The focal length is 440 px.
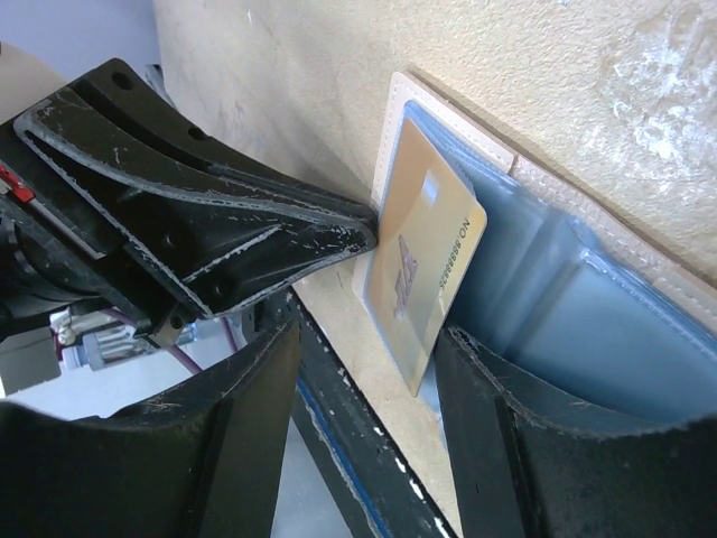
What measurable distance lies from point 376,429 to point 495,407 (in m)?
0.16

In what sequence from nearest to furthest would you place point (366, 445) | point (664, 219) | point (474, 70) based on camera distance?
1. point (664, 219)
2. point (474, 70)
3. point (366, 445)

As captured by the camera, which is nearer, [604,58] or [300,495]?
[604,58]

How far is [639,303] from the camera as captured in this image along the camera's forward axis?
96 mm

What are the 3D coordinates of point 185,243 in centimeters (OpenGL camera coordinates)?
(-7.4, 1.3, -17.9)

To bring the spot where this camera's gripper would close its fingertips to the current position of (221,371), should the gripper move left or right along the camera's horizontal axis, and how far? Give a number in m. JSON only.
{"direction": "left", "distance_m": 0.030}

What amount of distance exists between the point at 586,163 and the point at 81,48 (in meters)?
0.59

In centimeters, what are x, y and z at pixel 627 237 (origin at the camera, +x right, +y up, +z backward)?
(5.7, 0.9, -9.6)

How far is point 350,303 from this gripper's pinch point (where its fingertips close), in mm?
73

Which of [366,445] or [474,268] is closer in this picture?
[474,268]

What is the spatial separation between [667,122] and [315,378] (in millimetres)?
242

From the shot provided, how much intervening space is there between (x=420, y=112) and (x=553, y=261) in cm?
6.6

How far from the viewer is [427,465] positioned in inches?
7.71

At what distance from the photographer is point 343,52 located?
6.84 inches

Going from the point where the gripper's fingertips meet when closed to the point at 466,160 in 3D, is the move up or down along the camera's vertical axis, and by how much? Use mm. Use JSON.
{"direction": "up", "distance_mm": 51}

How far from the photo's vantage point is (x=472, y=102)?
0.12 m

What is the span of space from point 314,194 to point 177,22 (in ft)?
1.06

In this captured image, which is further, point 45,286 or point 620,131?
point 45,286

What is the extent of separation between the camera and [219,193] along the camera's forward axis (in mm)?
158

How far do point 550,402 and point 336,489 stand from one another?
0.25 meters

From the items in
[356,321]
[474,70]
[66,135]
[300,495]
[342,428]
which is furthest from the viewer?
[300,495]

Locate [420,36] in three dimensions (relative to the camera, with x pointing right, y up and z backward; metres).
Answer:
(0.016, 0.074, -0.135)

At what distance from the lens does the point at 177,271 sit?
177 mm

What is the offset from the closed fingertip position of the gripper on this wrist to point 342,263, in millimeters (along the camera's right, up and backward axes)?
(-11, 24, -70)

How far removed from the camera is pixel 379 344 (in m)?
0.21

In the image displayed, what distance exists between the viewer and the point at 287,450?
0.38m

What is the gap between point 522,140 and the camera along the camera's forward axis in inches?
4.45
